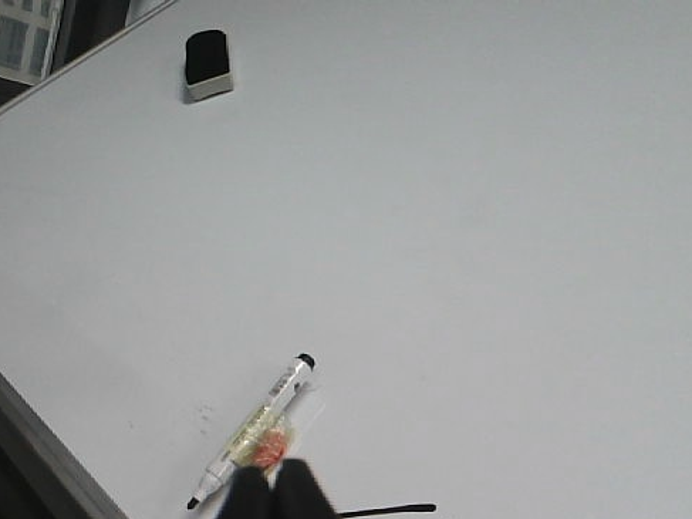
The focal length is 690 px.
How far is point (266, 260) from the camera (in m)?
0.59
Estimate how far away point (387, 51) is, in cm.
75.2
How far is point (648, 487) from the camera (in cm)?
38.0
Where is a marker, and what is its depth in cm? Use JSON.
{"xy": [235, 455], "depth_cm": 45.0}
